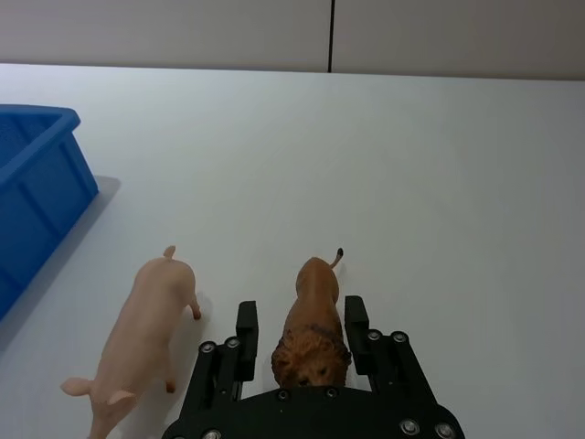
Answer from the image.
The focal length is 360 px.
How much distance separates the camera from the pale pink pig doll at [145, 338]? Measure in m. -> 0.168 meters.
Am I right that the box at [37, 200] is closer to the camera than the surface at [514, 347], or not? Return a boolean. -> False
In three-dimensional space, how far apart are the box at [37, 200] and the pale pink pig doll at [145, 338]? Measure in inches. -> 5.7 inches.
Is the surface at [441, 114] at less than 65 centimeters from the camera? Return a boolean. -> True
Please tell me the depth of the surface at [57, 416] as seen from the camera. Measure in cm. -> 18.5 centimeters.
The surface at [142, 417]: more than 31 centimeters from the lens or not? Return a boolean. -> False
